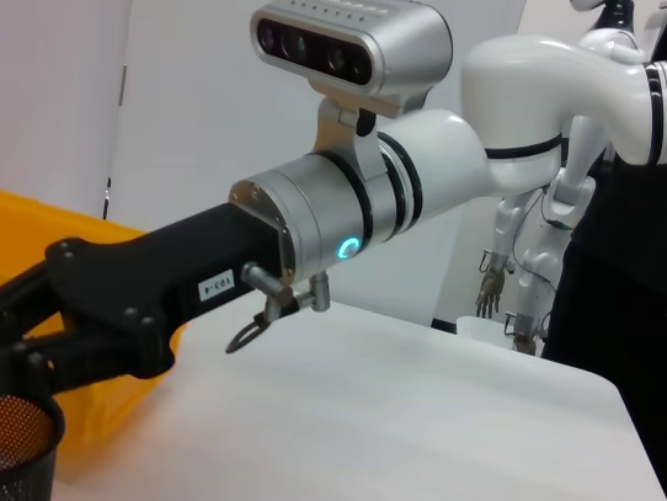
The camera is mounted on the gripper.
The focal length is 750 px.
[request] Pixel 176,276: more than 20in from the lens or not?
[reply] no
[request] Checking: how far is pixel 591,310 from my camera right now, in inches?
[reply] I'd say 42.6in.
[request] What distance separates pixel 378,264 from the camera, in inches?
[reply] Roughly 33.5in from the viewpoint.
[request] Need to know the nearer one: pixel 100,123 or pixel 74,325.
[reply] That's pixel 74,325.
